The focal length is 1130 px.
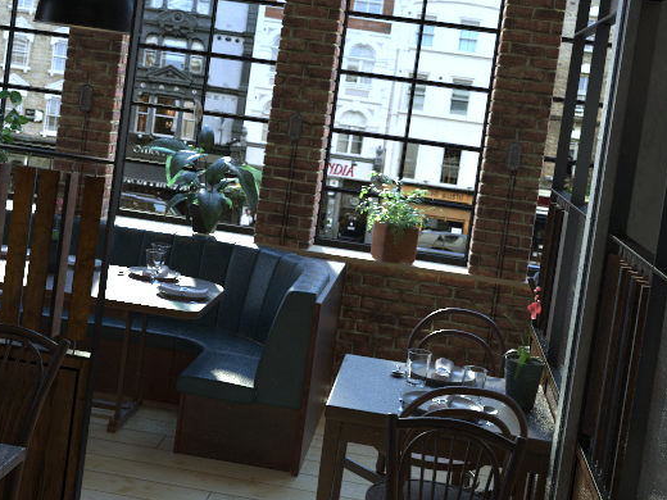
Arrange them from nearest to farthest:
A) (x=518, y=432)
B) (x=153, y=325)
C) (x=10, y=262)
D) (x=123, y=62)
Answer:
(x=10, y=262)
(x=518, y=432)
(x=153, y=325)
(x=123, y=62)

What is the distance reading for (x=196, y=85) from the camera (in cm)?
660

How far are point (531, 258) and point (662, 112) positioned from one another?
3416mm

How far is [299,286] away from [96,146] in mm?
1890

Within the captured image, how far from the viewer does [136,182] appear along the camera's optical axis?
6.71 metres

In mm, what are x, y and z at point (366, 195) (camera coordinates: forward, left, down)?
(6552, -189, -318)

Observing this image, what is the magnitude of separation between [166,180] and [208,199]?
63 cm

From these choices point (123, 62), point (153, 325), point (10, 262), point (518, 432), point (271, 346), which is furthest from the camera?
point (123, 62)

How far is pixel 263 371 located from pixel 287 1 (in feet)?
7.26

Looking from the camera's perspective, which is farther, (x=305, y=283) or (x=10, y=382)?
(x=305, y=283)

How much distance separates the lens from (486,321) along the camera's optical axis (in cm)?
453

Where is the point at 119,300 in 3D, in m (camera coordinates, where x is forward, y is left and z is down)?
(5.10, 0.96, 0.23)

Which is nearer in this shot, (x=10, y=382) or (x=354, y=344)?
(x=10, y=382)

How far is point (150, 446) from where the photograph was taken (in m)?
5.24

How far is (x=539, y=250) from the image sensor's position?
257 inches

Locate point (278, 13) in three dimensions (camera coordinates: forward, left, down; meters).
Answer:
(6.50, 0.32, -1.38)

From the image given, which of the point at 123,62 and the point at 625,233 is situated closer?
the point at 625,233

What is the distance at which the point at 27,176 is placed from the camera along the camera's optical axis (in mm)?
3379

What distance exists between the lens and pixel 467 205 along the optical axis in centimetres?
654

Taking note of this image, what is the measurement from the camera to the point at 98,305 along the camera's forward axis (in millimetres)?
3393

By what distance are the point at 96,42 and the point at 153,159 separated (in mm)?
779

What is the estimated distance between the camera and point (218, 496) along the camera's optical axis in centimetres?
475

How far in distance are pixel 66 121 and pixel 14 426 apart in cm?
346
